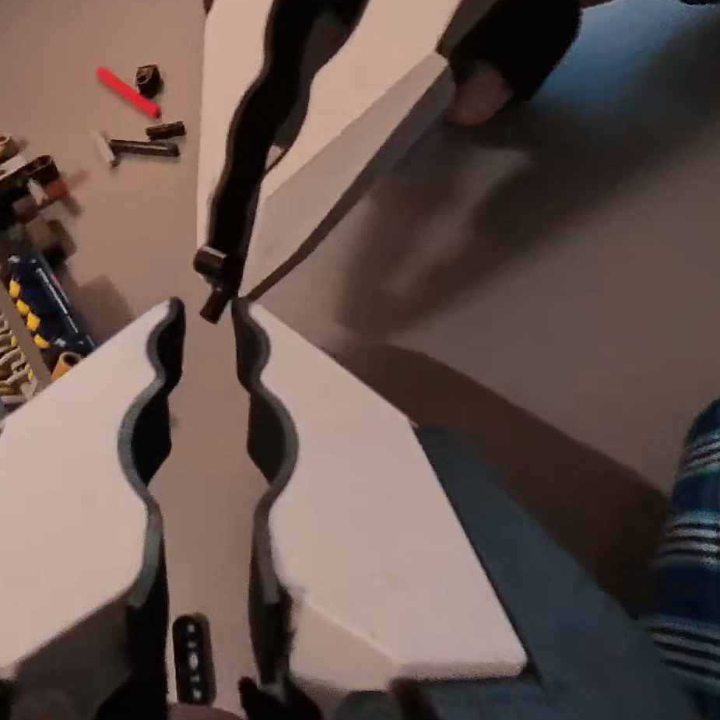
Query: distance camera the surface at (697, 438)
In mm, please.
Result: approx. 154 millimetres
Query: Between the surface at (216, 219) and the surface at (584, 352), which is further from where the shot was taken?
Result: the surface at (584, 352)
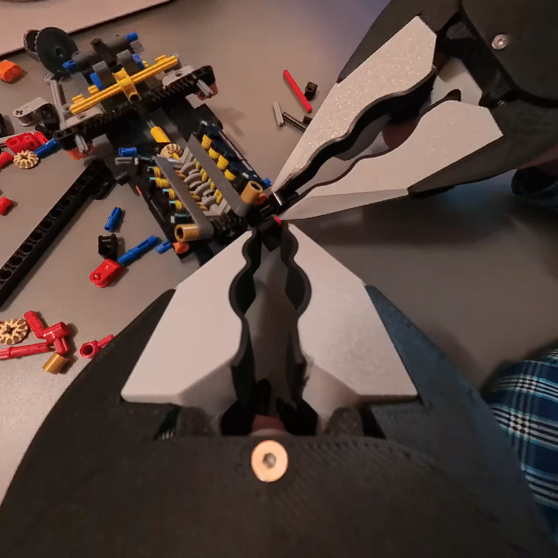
Query: distance camera the part-built lego model near (187, 182)
In mm, please.
Result: approx. 143 millimetres
Query: Between the plaid sleeve near (556, 438) and the surface at (143, 261), which is further from where the shot was taken?
Result: the surface at (143, 261)
